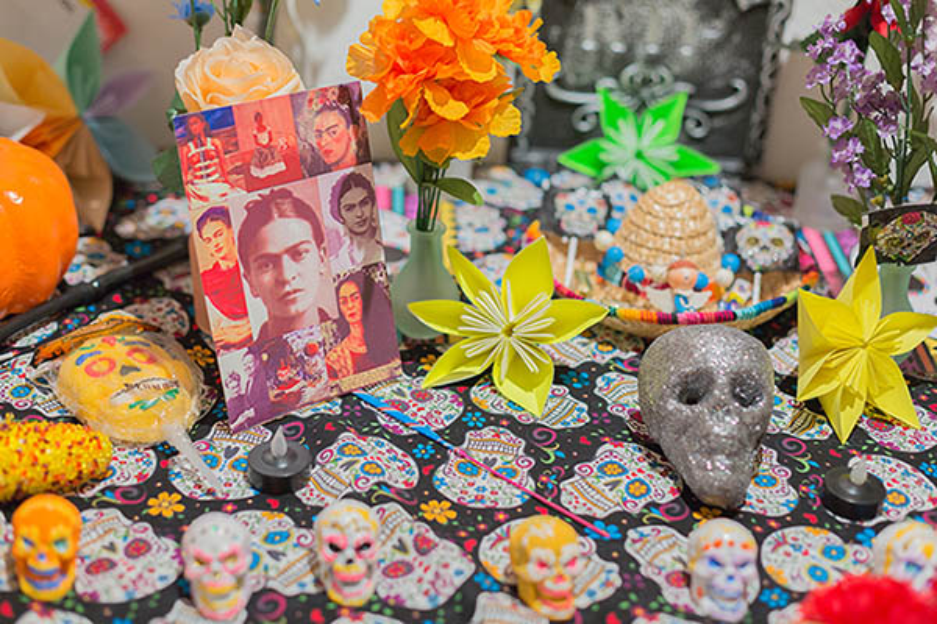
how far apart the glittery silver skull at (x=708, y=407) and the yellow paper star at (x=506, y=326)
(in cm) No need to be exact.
15 cm.

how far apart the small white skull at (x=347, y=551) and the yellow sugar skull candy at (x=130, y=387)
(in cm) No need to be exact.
20 cm.

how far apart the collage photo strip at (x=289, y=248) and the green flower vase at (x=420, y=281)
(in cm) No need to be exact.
12 cm.

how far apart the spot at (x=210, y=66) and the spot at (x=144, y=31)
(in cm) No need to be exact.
37 cm.

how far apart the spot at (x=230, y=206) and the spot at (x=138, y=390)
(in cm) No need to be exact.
13 cm.

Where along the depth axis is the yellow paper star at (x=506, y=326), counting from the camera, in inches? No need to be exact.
37 in.

